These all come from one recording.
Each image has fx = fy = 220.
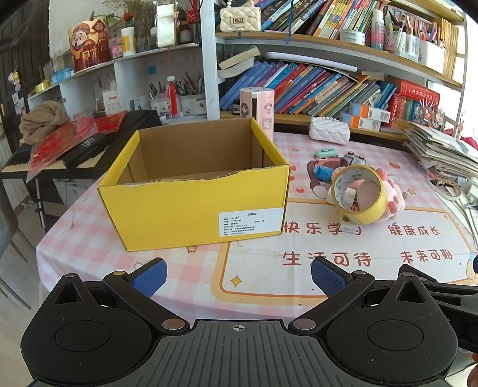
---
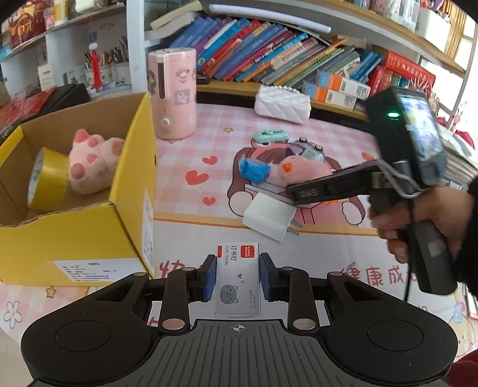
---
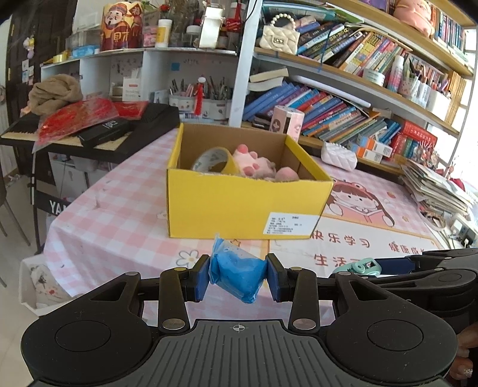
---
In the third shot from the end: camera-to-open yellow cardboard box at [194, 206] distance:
272mm
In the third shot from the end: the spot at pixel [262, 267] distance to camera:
286mm
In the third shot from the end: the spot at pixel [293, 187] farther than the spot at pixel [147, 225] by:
152mm
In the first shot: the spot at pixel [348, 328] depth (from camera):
53mm
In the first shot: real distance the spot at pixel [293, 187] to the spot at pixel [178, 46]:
630mm
